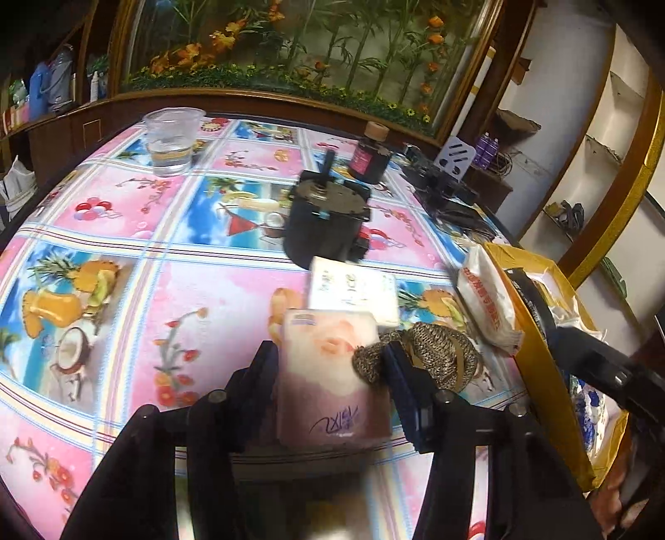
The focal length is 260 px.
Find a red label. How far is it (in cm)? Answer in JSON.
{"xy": [486, 303], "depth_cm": 20.9}
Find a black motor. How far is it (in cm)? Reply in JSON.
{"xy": [324, 220], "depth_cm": 17.3}
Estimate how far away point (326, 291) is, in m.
0.17
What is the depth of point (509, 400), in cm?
17.1
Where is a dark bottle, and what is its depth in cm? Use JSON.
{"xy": [370, 154], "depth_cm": 34.6}
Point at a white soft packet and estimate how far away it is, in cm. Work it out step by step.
Pixel: (353, 291)
Edges: (309, 281), (397, 301)
Span in the image = sqrt((397 - 309)**2 + (301 - 281)**2) = 90 px
Real span ~ 6.7 cm
Depth = focal length * real span / span in the image = 260 * 6.7 / 90 = 19.4 cm
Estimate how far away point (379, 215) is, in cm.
31.2
